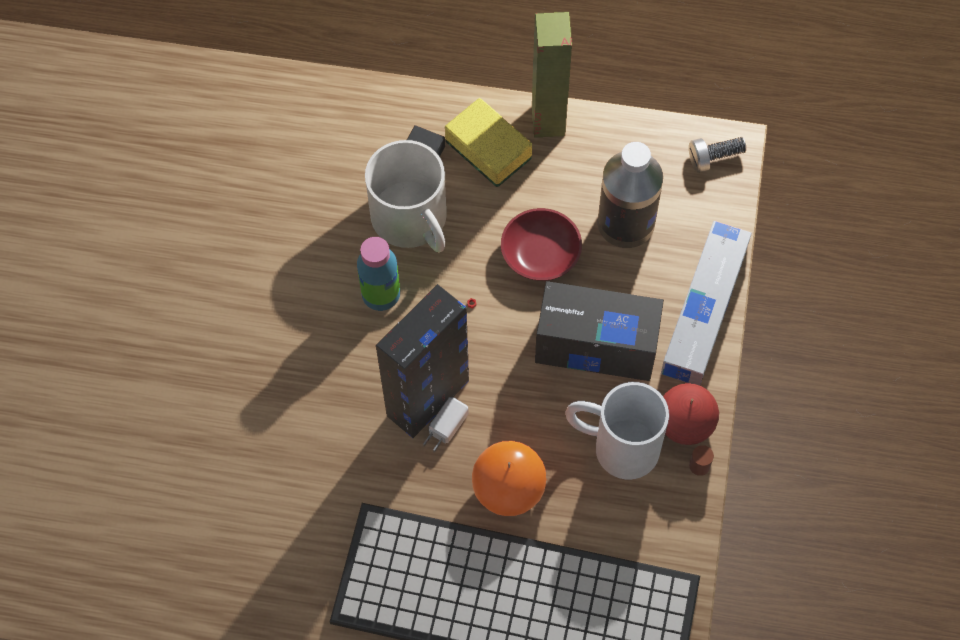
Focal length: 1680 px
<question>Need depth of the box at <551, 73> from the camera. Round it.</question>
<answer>1.8 m</answer>
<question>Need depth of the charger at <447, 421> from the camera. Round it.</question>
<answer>1.8 m</answer>
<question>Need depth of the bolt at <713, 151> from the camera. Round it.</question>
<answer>1.9 m</answer>
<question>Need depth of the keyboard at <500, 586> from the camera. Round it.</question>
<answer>1.7 m</answer>
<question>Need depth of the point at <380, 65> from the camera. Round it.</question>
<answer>3.1 m</answer>
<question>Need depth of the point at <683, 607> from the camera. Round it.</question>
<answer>1.7 m</answer>
